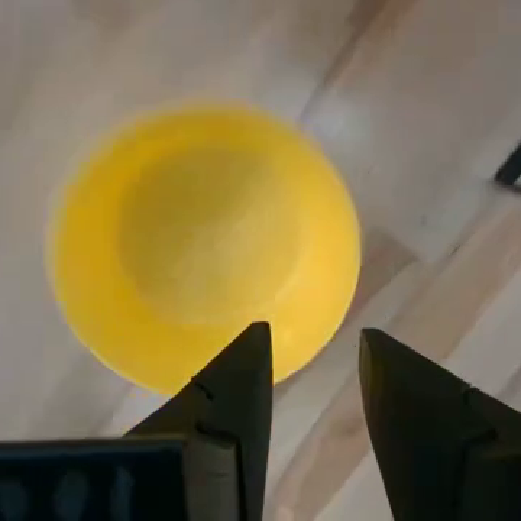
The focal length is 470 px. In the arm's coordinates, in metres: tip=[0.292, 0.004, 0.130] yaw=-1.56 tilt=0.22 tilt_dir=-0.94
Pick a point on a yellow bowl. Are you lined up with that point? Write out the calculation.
Yellow bowl: at (204, 245)
Where the gripper would land: (256, 249)
Offset right in the picture ≈ -0.024 m
Offset up in the picture ≈ 0.003 m
Picture right, in the arm's axes = (cos(yaw), sin(yaw)) = (cos(-1.56), sin(-1.56)) = (0.011, -1.000)
Picture up, in the arm's axes = (-sin(yaw), cos(yaw)) = (1.000, 0.011)
Move = offset right · picture right + offset up · picture up = -0.024 · (0.011, -1.000) + 0.003 · (1.000, 0.011) = (0.003, 0.024) m
Target = tip + move = (0.292, 0.004) + (0.003, 0.024) = (0.295, 0.028) m
Distance to move = √(0.003² + 0.024²) = 0.024 m
Lined up (within 0.02 m)? 0.024 ≥ 0.02, so no
